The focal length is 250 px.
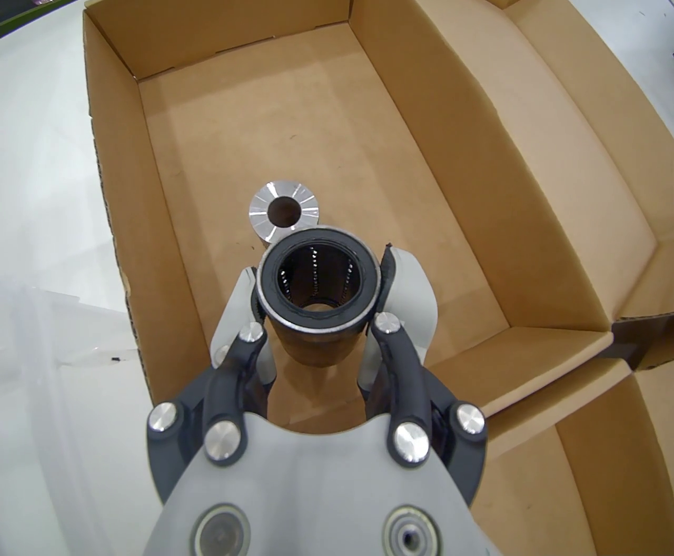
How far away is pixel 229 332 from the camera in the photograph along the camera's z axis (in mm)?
92

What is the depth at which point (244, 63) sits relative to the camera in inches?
8.40

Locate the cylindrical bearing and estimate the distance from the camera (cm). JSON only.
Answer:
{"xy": [318, 323], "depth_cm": 9.5}

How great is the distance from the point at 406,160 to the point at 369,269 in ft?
0.433

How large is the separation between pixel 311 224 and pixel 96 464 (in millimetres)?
214

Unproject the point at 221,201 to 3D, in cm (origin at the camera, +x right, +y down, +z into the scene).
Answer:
(-8.1, -4.7, 18.6)

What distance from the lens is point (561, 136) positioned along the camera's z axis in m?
0.161

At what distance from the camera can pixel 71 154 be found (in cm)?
19.6

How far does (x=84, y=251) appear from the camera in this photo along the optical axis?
18.0cm

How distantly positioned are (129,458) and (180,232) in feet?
0.509

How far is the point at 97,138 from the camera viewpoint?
12.6 cm

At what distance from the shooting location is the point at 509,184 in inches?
5.49

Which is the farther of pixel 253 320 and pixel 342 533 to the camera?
pixel 253 320

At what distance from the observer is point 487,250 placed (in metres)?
0.171

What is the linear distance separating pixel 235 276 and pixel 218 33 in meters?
0.205

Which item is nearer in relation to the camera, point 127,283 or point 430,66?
point 127,283

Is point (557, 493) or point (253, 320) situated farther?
point (557, 493)

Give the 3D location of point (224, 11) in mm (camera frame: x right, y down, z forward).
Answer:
(-84, -201, 186)

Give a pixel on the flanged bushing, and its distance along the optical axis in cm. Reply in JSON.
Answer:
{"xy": [309, 211], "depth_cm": 13.3}
